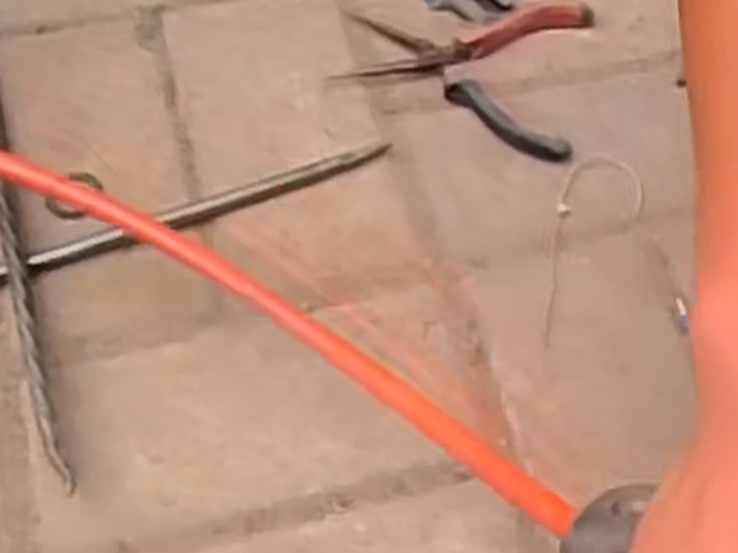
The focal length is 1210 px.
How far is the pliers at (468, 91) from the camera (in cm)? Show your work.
Opposite edges: (352, 15), (594, 15)
Physical size parallel to the image plane ≈ 12.5 cm
Size in pixels = 594 - 352 = 242 px
Distance from the camera = focal length × physical size / size in pixels = 1210 × 12.5 / 242 = 62.5 cm
